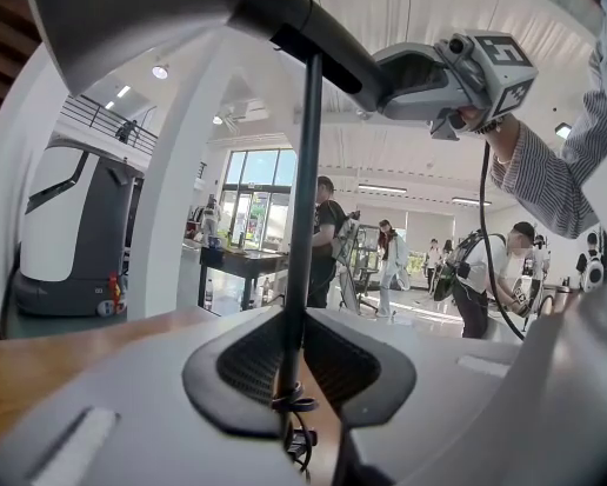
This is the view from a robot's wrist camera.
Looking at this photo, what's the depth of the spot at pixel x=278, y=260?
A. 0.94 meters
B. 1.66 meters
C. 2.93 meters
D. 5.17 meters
B. 1.66 meters

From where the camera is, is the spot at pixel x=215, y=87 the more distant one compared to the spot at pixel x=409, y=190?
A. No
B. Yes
A. No

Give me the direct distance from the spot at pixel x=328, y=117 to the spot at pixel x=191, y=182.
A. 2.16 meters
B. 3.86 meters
A. 2.16 meters

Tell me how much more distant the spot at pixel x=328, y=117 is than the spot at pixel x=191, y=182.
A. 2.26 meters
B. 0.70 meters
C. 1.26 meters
C. 1.26 meters

